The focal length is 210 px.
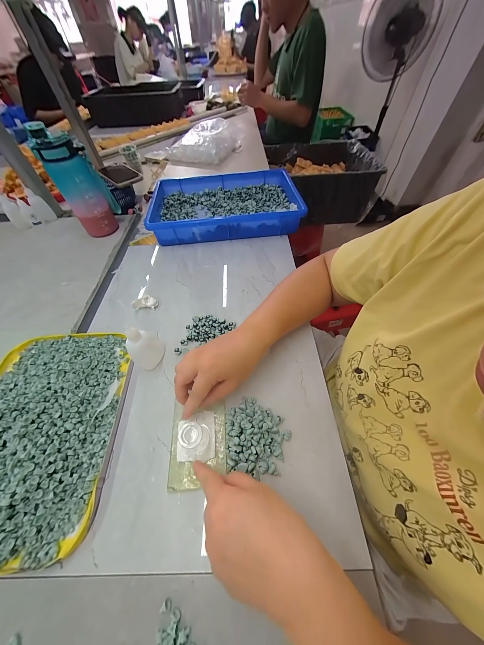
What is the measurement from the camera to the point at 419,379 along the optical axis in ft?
0.70

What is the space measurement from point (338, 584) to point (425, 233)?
0.978ft

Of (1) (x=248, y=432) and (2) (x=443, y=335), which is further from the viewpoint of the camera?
(1) (x=248, y=432)

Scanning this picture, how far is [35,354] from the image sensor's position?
0.35 m

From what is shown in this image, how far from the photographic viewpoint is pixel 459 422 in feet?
0.57

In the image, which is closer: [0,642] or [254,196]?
[0,642]

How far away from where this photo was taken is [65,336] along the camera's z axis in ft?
1.21

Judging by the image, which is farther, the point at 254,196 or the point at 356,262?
the point at 254,196

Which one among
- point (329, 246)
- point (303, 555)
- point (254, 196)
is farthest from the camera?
point (329, 246)

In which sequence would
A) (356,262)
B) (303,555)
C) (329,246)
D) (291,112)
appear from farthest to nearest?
(329,246) → (291,112) → (356,262) → (303,555)

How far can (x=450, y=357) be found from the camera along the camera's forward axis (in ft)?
0.62

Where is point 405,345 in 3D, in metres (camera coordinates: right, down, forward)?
(0.170, 0.024, 0.222)

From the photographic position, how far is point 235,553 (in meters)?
0.15

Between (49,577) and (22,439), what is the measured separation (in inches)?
5.54

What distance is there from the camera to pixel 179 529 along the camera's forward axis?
22.8 cm

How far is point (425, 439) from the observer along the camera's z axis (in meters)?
0.20

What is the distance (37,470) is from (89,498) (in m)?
0.07

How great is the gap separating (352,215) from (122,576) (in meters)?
1.40

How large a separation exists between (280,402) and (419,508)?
6.36 inches

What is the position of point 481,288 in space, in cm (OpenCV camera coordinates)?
(19.7, -2.8, 17.5)

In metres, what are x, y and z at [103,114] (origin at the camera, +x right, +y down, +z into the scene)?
(-0.812, -1.218, 1.250)

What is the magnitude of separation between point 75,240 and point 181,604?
27.44 inches

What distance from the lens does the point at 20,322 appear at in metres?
0.40
